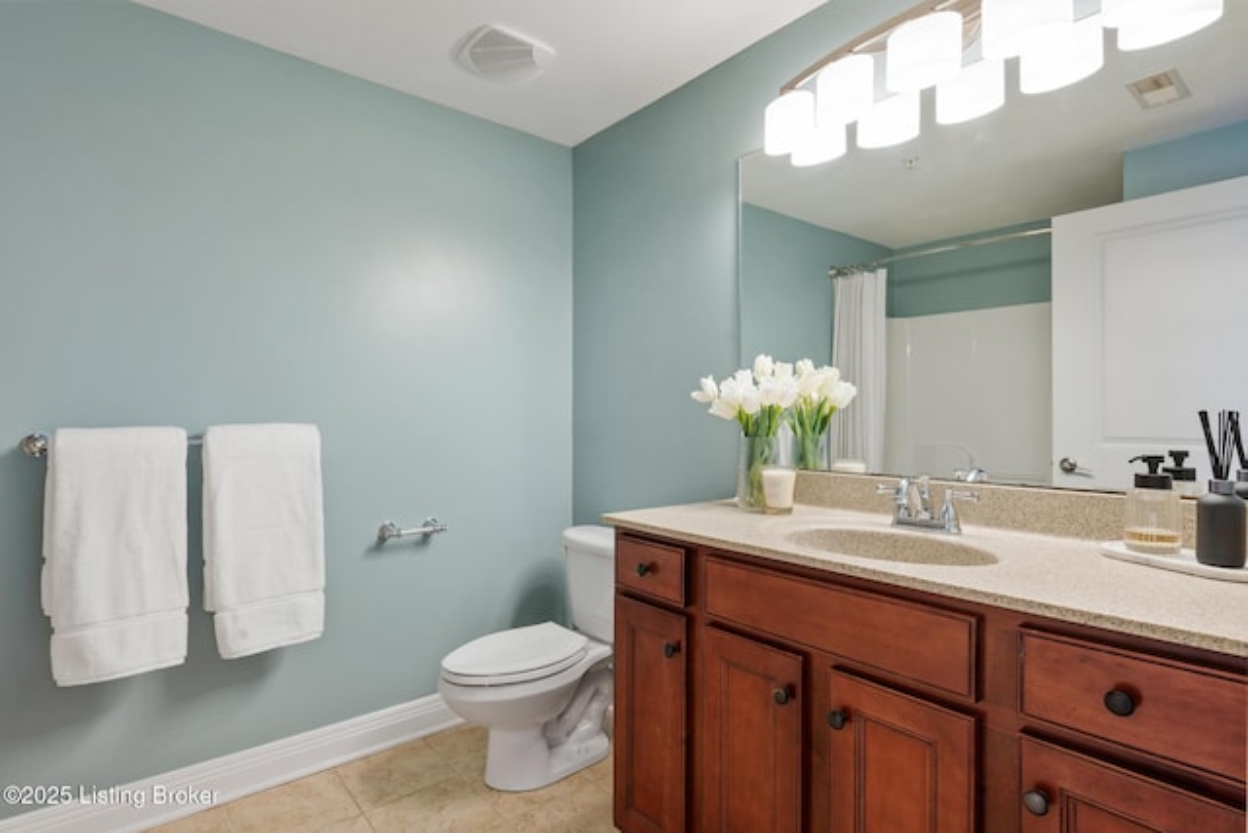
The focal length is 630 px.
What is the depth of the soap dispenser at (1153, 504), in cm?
113.9
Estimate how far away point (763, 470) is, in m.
1.733
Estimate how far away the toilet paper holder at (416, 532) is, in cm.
226.8
